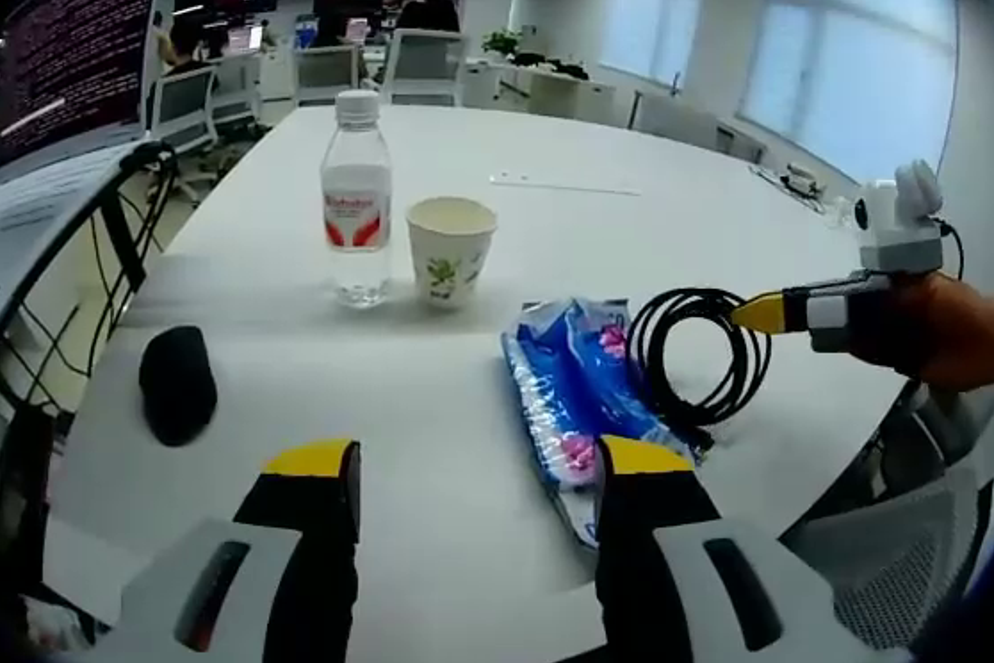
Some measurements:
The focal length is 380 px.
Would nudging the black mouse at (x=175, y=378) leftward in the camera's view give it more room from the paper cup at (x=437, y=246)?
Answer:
yes
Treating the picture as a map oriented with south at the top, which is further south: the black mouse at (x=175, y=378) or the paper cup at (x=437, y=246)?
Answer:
the paper cup
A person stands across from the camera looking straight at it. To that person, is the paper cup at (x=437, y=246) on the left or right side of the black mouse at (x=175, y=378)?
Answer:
left
